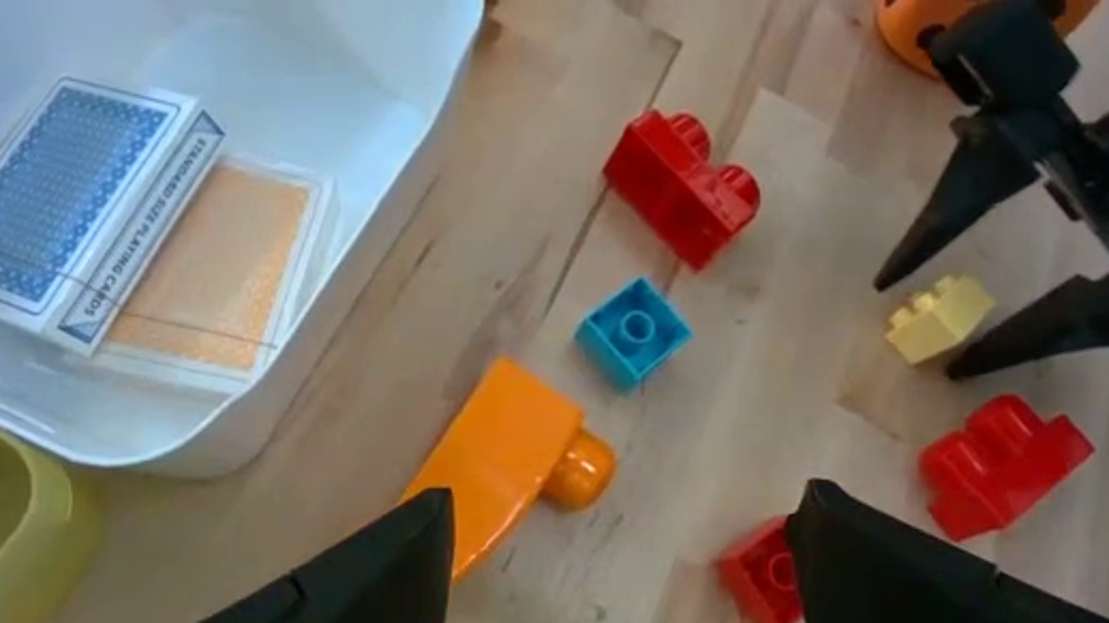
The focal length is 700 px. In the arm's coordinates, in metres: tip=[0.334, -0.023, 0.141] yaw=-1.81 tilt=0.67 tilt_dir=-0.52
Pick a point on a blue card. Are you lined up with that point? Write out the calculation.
Blue card: at (61, 180)
Where the gripper would land if it went straight down: (500, 561)
Gap right in the image ≈ -0.151 m
Gap up in the image ≈ 0.118 m
Image right, in the arm's axes = (cos(yaw), sin(yaw)) = (cos(-1.81), sin(-1.81)) = (-0.237, -0.972)
Image up, in the arm's axes = (-sin(yaw), cos(yaw)) = (0.972, -0.237)
Move = gap right · image right + gap up · image up = -0.151 · (-0.237, -0.972) + 0.118 · (0.972, -0.237) = (0.150, 0.119) m
New position = tip + move = (0.334, -0.023) + (0.150, 0.119) = (0.484, 0.096) m
Distance to move = √(0.150² + 0.119²) = 0.191 m
Lined up (within 0.02 m)? 0.191 ≥ 0.02, so no
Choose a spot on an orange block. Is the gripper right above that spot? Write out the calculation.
Orange block: at (504, 465)
Where the gripper would land if it went straight down: (500, 561)
Gap right in the image ≈ -0.003 m
Gap up in the image ≈ 0.030 m
Image right, in the arm's axes = (cos(yaw), sin(yaw)) = (cos(-1.81), sin(-1.81)) = (-0.237, -0.972)
Image up, in the arm's axes = (-sin(yaw), cos(yaw)) = (0.972, -0.237)
Move = gap right · image right + gap up · image up = -0.003 · (-0.237, -0.972) + 0.030 · (0.972, -0.237) = (0.030, -0.004) m
New position = tip + move = (0.334, -0.023) + (0.030, -0.004) = (0.364, -0.027) m
Distance to move = √(0.030² + (-0.004)²) = 0.030 m
Lined up (within 0.02 m)? 0.030 ≥ 0.02, so no
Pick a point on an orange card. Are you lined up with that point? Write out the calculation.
Orange card: at (210, 262)
Where the gripper would land if it went straight down: (500, 561)
Gap right in the image ≈ -0.107 m
Gap up in the image ≈ 0.100 m
Image right, in the arm's axes = (cos(yaw), sin(yaw)) = (cos(-1.81), sin(-1.81)) = (-0.237, -0.972)
Image up, in the arm's axes = (-sin(yaw), cos(yaw)) = (0.972, -0.237)
Move = gap right · image right + gap up · image up = -0.107 · (-0.237, -0.972) + 0.100 · (0.972, -0.237) = (0.123, 0.080) m
New position = tip + move = (0.334, -0.023) + (0.123, 0.080) = (0.457, 0.057) m
Distance to move = √(0.123² + 0.080²) = 0.147 m
Lined up (within 0.02 m)? 0.147 ≥ 0.02, so no
